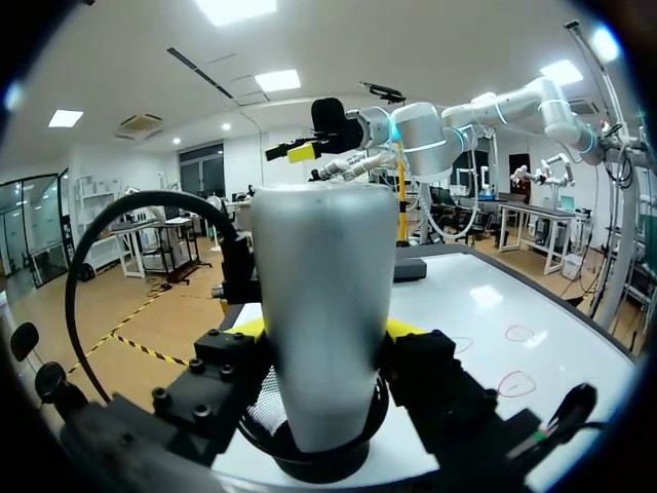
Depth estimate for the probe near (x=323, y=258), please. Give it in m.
0.06 m.

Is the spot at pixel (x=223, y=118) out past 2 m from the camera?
Yep.

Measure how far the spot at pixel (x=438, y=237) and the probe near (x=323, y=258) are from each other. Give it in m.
2.32 m.

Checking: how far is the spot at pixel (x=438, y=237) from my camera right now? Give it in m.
2.07 m.

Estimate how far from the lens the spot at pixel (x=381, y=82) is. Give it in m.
2.68 m.

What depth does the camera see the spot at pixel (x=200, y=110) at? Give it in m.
2.89 m.

